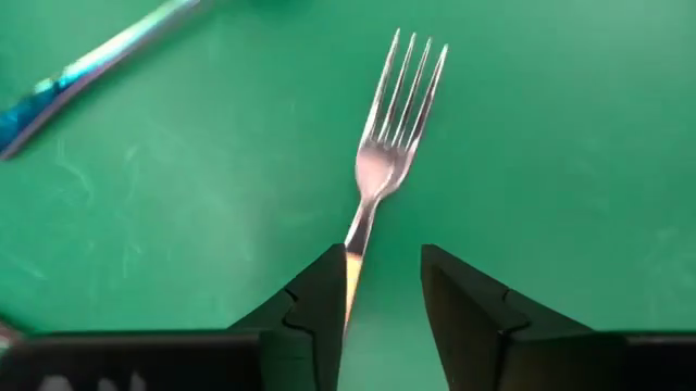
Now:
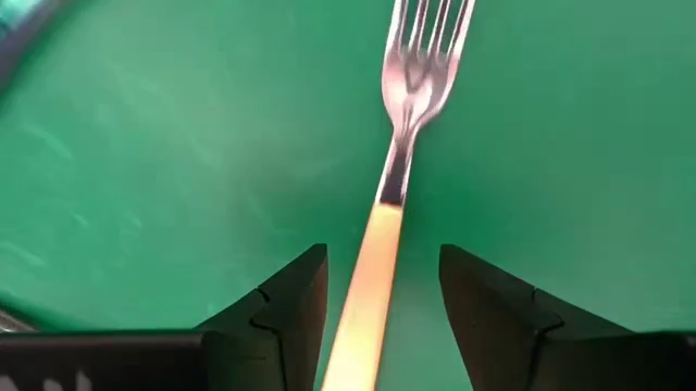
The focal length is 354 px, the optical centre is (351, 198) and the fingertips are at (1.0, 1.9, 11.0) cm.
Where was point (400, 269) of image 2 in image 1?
[356, 306]
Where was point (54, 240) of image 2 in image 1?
[63, 259]
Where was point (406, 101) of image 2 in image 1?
[372, 177]
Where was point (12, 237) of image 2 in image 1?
[20, 253]
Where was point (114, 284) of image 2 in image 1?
[110, 300]
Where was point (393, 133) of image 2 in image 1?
[360, 199]
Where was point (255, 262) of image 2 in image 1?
[240, 291]
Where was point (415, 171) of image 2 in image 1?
[375, 229]
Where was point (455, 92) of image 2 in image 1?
[410, 174]
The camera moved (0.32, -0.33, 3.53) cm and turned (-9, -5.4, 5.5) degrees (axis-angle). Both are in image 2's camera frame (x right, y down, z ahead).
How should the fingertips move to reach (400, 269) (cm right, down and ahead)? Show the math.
In image 1: (356, 306)
Lens distortion: small
Corrected for the turn = (356, 306) rotated by (9, 5.4, -5.5) degrees = (396, 246)
Disparity in y = 246 − 269 = -23 px
Pixels from centre = 246 − 198 = 48 px
Depth = (focal length × move down − pixels from centre × move ahead) / disparity = (354 × (-0.33) − 48 × 3.53) / (-23) = (-116.82 − 169.44) / (-23) = -286.26 / (-23) = 12.4 cm
Right of the camera = (x − centre x) × depth / focal length = (400 − 351) × 12.4 / 354 = 1.7 cm
Down from the camera = (y − centre y) × depth / focal length = (269 − 198) × 12.4 / 354 = 2.5 cm
Offset = (right, down, depth) − fingertips = (1.7, 2.5, 12.4) − (1.0, 1.9, 11.0) = (0.7, 0.6, 1.4) cm
Between the fingers? maybe
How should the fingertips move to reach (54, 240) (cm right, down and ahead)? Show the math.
In image 1: (63, 259)
Lens distortion: small
Corrected for the turn = (63, 259) rotated by (9, 5.4, -5.5) degrees = (123, 224)
Disparity in x = 123 − 54 = 69 px
Pixels from centre = 123 − 351 = -228 px
Depth = (focal length × move right − pixels from centre × move ahead) / disparity = (354 × 0.32 − (-228) × 3.53) / 69 = (113.28 − (-804.84)) / 69 = 918.12 / 69 = 13.3 cm
Right of the camera = (x − centre x) × depth / focal length = (54 − 351) × 13.3 / 354 = -11.2 cm
Down from the camera = (y − centre y) × depth / focal length = (240 − 198) × 13.3 / 354 = 1.6 cm
Offset = (right, down, depth) − fingertips = (-11.2, 1.6, 13.3) − (1.0, 1.9, 11.0) = (-12.2, -0.3, 2.3) cm
Between the fingers? no
